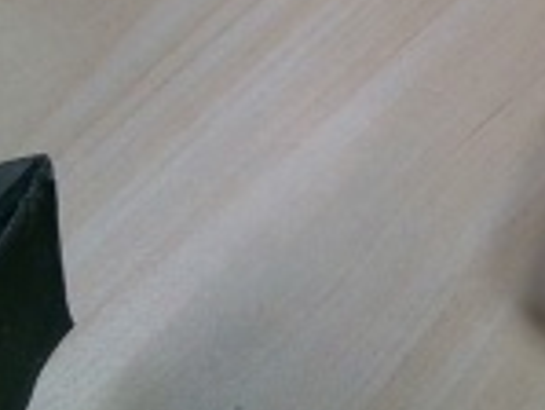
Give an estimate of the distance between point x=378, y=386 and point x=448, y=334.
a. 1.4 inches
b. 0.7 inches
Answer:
b
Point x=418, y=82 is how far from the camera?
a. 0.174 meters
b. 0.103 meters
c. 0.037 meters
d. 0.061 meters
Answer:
a
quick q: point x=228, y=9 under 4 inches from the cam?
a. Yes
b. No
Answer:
b
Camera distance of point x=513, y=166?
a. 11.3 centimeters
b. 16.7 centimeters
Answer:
b
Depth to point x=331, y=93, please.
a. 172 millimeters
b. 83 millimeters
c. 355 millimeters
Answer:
a
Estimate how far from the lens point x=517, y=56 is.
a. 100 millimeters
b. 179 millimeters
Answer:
b
